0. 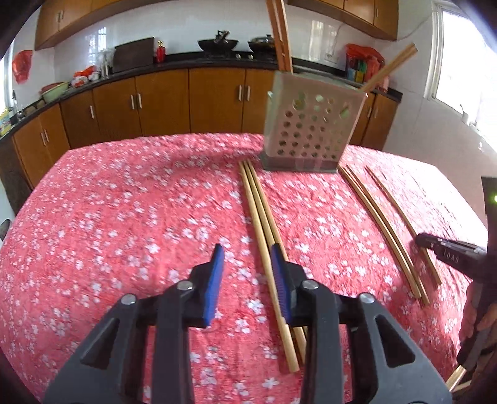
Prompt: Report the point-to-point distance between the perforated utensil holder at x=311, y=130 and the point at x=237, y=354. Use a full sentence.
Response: As the crow flies, the perforated utensil holder at x=311, y=130 to the point at x=237, y=354 is 255mm.

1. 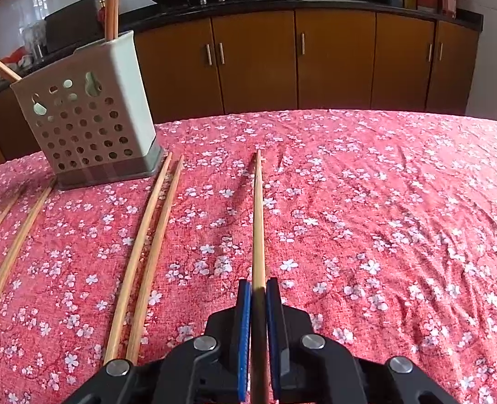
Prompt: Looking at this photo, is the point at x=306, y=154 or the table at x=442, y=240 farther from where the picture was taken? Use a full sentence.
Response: Of the point at x=306, y=154 and the table at x=442, y=240, the camera is farther from the point at x=306, y=154.

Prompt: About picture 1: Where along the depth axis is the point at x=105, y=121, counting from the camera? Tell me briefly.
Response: From the lens, the point at x=105, y=121 is about 229mm away.

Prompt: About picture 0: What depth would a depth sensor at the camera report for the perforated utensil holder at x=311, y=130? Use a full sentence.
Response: The depth at the perforated utensil holder at x=311, y=130 is 230mm.

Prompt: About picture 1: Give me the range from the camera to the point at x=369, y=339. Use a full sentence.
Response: In camera coordinates, the point at x=369, y=339 has a depth of 131mm.

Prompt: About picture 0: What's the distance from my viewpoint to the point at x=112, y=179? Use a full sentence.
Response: The point at x=112, y=179 has a depth from the camera of 227mm.

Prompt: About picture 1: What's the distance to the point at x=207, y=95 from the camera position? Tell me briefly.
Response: The camera is separated from the point at x=207, y=95 by 1291mm.

